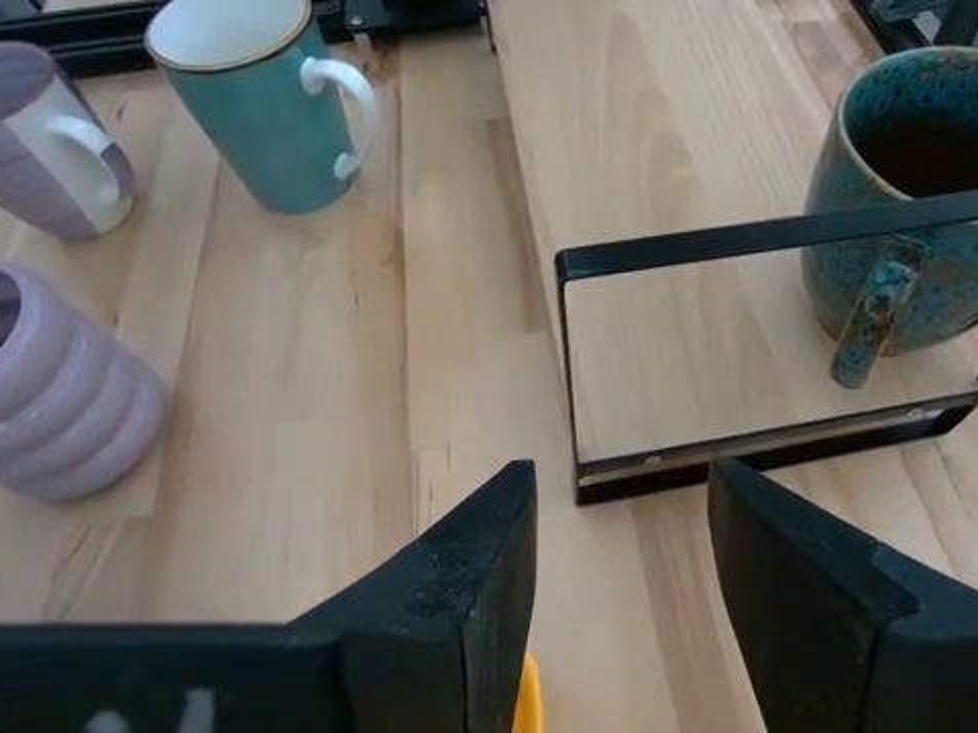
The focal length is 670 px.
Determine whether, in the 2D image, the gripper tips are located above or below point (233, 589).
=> Above
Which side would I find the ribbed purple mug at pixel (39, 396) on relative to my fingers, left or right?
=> left
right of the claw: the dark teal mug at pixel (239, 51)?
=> Nope
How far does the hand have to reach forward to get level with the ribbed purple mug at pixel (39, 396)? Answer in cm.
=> 17.6
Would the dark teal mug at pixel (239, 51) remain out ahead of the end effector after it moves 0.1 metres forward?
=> Yep
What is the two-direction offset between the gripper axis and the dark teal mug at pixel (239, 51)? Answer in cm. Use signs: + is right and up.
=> (-19.7, 9.4)
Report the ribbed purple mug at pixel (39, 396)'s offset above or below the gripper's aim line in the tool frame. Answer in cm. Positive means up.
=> -5.8
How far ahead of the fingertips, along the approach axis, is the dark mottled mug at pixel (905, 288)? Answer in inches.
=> 4.9
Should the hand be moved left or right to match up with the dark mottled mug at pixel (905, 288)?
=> right
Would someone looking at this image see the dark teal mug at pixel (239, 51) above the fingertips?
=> Yep
